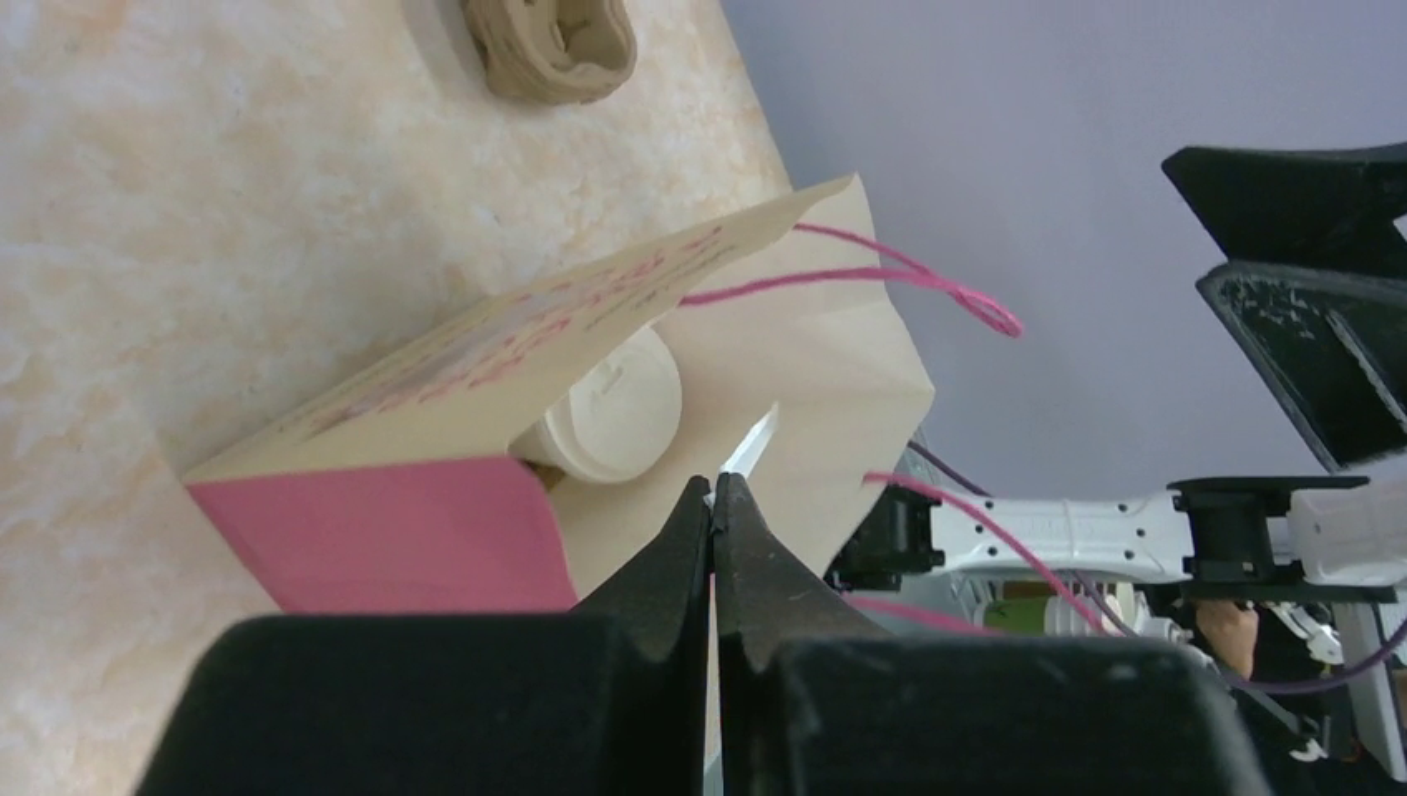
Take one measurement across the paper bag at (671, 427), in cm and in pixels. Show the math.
True size ≈ 33.0 cm
Opposite edges: (254, 574), (912, 344)
Size in pixels = √((912 − 254)² + (574 − 344)²) = 697 px
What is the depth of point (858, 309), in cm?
32.8
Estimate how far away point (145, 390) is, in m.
0.333
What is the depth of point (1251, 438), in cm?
69.2
